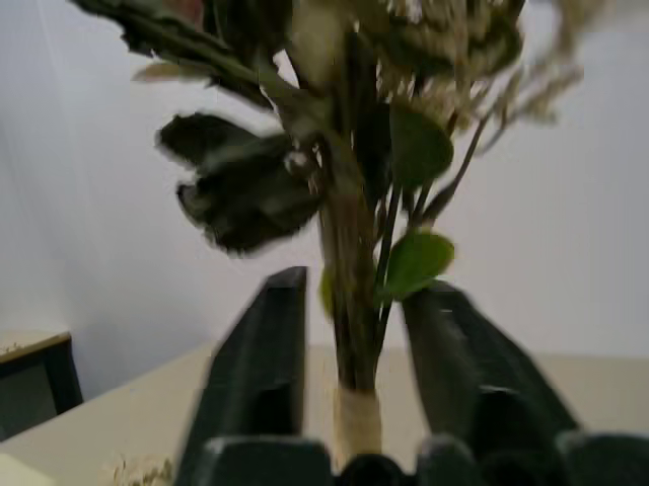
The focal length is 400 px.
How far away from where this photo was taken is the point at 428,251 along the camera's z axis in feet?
0.311

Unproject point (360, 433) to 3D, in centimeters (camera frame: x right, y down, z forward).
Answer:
(1.1, 5.2, 10.7)

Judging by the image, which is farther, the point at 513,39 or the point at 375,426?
the point at 375,426

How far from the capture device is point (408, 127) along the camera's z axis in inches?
3.44

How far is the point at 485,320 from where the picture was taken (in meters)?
0.082

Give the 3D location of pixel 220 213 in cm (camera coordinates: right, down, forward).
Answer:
(-2.1, -0.6, 8.4)

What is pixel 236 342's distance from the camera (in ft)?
0.231

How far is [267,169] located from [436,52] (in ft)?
0.145

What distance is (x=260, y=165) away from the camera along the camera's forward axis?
3.34 inches

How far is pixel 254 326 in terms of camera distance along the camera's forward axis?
75mm

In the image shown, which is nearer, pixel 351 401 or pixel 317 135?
pixel 317 135

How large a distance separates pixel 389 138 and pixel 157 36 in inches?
2.06

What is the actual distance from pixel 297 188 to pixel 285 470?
0.176 ft

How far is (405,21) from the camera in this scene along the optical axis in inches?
3.24

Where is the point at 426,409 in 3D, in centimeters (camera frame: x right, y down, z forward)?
(2.3, 3.6, 8.5)

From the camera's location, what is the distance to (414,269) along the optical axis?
0.306ft

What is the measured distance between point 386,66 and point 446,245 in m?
0.043

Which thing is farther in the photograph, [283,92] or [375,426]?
[375,426]

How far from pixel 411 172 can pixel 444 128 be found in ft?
0.040

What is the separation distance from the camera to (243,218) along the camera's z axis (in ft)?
0.275
